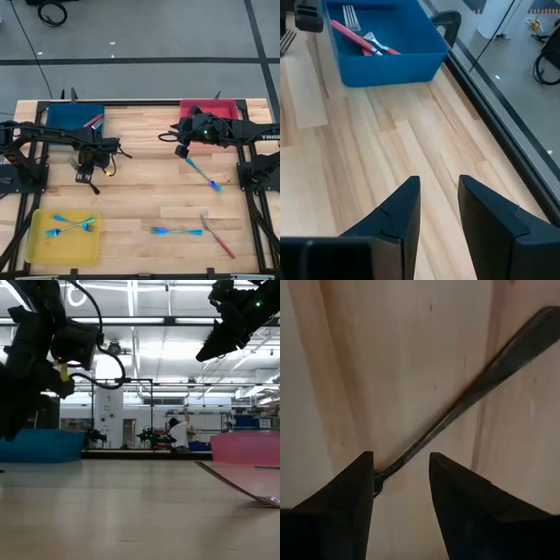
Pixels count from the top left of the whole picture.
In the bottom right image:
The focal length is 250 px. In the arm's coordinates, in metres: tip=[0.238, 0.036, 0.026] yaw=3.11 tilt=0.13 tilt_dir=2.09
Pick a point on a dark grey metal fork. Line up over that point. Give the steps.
Dark grey metal fork: pixel (469, 397)
Going straight down, the gripper lands at: (397, 421)
Error right in the picture ≈ 0.042 m
Error up in the picture ≈ 0.014 m
Picture right, in the arm's axes = (cos(yaw), sin(yaw)) = (cos(3.11), sin(3.11)) = (-1.000, 0.032)
Picture up, in the arm's axes = (-sin(yaw), cos(yaw)) = (-0.032, -1.000)
Move = error right · picture right + error up · picture up = 0.042 · (-1.000, 0.032) + 0.014 · (-0.032, -1.000) = (-0.042, -0.013) m
Target = tip + move = (0.238, 0.036) + (-0.042, -0.013) = (0.196, 0.023) m
Distance to move = √((-0.042)² + (-0.013)²) = 0.044 m
Lined up to begin with (within 0.02 m)? 0.044 ≥ 0.02, so no
